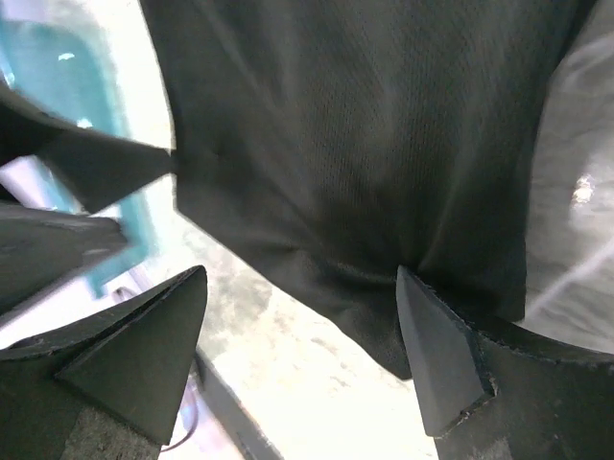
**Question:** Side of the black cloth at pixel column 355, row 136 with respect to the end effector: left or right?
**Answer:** Right.

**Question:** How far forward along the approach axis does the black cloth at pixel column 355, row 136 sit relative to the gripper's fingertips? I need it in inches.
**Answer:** 1.3 inches.

